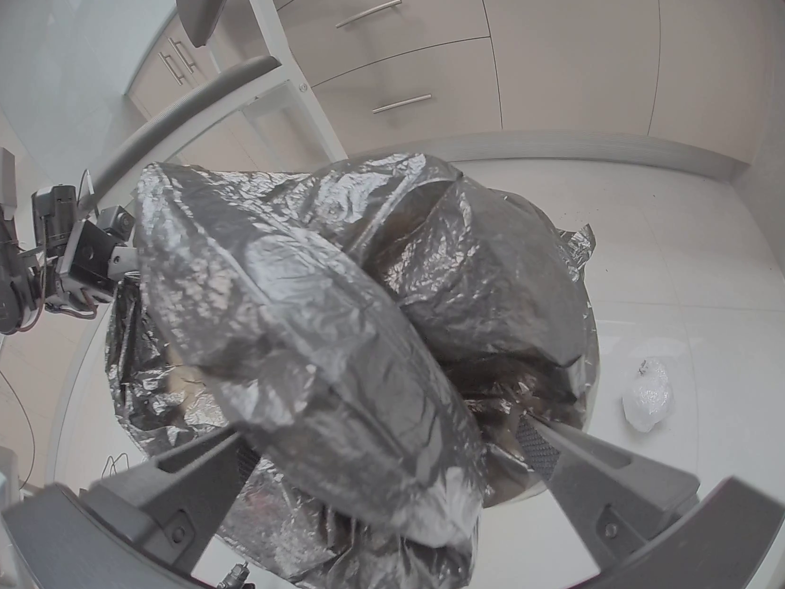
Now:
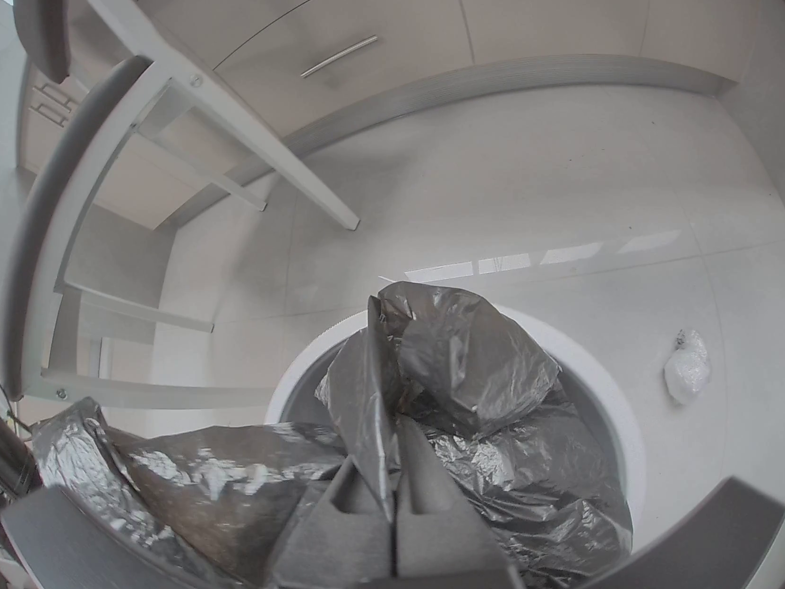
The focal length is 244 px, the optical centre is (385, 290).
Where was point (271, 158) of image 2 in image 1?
[334, 156]
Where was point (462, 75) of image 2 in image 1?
[493, 138]
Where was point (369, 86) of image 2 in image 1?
[420, 132]
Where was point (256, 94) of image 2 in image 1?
[337, 116]
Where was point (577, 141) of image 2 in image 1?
[577, 201]
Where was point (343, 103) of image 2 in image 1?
[398, 141]
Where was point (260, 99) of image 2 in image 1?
[339, 121]
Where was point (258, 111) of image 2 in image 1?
[335, 129]
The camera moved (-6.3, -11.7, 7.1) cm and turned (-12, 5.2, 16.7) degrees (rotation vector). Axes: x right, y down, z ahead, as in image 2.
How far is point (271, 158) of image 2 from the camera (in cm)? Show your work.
In image 1: (334, 156)
Lens distortion: too large to triangulate
Estimated depth ≈ 28.5 cm
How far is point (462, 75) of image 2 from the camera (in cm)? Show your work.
In image 1: (493, 138)
Lens distortion: too large to triangulate
Estimated depth ≈ 38.8 cm
